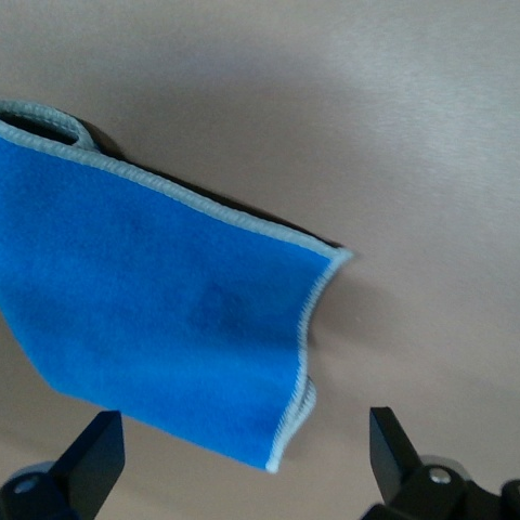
lateral correction for the blue cloth at (158, 302)	left
TCP to the blue cloth at (158, 302) along tool axis	36mm
Camera frame vertical offset sign from the gripper's centerline for the blue cloth at (158, 302)	up
